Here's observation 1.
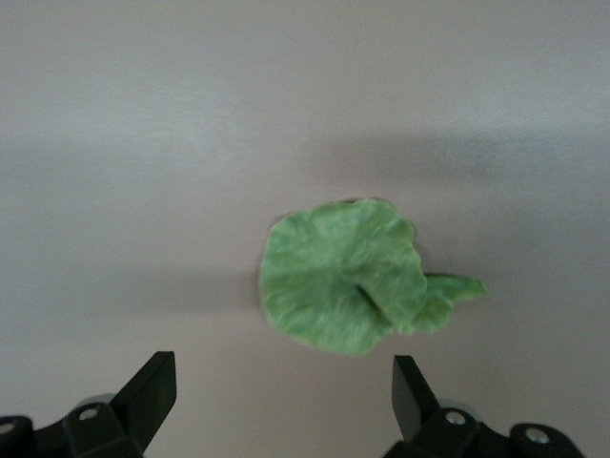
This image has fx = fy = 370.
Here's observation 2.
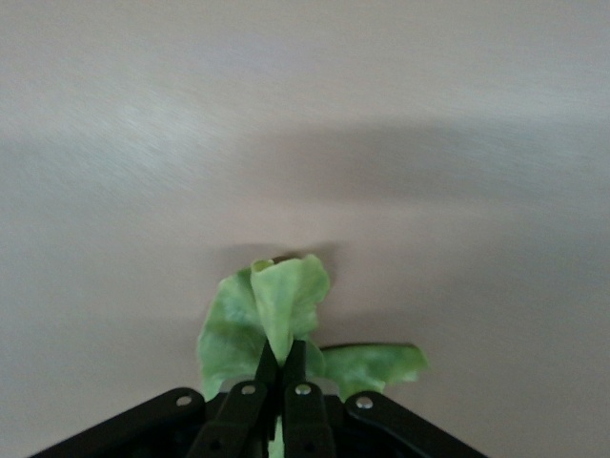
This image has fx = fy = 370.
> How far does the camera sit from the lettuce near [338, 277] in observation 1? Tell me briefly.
It's 25.5 cm away.
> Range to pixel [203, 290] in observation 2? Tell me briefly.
It's roughly 16.3 cm from the lens.
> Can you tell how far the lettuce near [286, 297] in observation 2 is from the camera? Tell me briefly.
15.0 cm, roughly.
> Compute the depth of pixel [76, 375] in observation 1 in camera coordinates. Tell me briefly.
28.3 cm, roughly.
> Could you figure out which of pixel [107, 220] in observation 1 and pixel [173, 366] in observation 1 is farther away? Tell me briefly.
Looks like pixel [107, 220] in observation 1.
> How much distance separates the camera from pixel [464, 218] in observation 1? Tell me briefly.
About 24.9 cm.
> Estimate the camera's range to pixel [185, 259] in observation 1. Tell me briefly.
About 26.0 cm.
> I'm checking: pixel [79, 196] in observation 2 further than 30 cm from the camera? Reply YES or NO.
NO.
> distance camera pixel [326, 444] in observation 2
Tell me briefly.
Somewhere near 8.7 cm.
